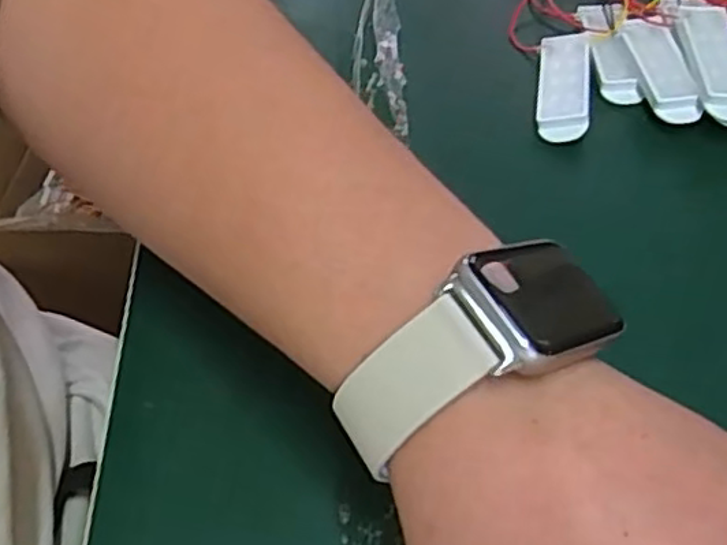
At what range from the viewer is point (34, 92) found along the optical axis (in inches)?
9.71

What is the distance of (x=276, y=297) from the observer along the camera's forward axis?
0.201 meters

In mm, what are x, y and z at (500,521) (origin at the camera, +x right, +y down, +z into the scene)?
(28, 50, 162)

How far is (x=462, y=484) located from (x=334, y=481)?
0.263 ft

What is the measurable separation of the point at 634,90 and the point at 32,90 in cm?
22.7

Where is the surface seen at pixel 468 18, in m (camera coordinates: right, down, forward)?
(0.053, -0.129, 0.409)

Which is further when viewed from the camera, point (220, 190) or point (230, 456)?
point (230, 456)

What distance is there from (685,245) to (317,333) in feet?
0.515

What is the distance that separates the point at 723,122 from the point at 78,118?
0.233 meters

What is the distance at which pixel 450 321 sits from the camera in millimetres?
177

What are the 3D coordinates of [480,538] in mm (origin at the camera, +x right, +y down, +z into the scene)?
(24, 54, 164)

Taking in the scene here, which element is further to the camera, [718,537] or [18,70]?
[18,70]

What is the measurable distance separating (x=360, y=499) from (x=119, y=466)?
76mm

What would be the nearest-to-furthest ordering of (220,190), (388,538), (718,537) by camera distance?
(718,537), (220,190), (388,538)

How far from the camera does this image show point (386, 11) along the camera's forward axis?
37.0 cm

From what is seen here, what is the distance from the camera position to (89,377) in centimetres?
36.0

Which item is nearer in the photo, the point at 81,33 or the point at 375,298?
the point at 375,298

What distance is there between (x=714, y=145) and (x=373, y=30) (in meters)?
0.157

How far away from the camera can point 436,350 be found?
17.7 centimetres

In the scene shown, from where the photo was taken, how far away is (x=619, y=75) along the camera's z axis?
331 millimetres

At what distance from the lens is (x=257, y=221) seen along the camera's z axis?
201 mm

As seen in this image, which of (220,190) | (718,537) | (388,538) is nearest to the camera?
(718,537)

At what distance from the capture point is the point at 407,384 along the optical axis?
17.9 centimetres
